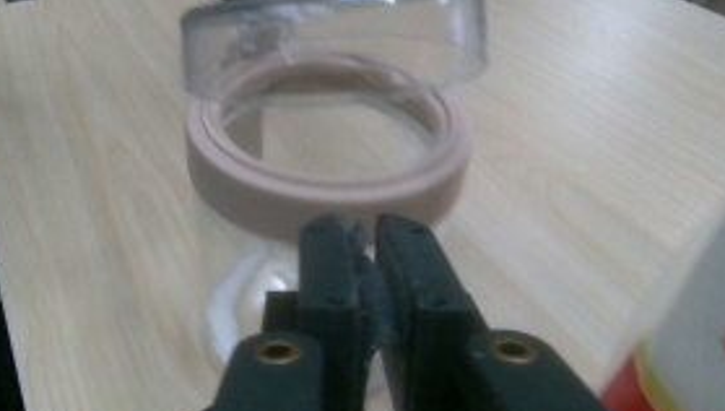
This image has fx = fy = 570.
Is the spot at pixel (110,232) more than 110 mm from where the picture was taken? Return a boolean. True
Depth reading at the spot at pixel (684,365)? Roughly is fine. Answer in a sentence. The camera sees the spot at pixel (684,365) at a depth of 129 mm.
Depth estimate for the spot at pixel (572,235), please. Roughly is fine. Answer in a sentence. The spot at pixel (572,235) appears at a camera distance of 281 mm.
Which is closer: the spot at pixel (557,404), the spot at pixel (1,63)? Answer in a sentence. Between the spot at pixel (1,63) and the spot at pixel (557,404), the nearer to the camera turns out to be the spot at pixel (557,404).
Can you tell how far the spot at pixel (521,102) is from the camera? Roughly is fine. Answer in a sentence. The spot at pixel (521,102) is at a depth of 376 mm.
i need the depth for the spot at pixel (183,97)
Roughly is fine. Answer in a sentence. In camera coordinates, the spot at pixel (183,97) has a depth of 331 mm.
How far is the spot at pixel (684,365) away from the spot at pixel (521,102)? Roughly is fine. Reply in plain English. Straight-line distance, the spot at pixel (684,365) to the spot at pixel (521,102): 269 mm.
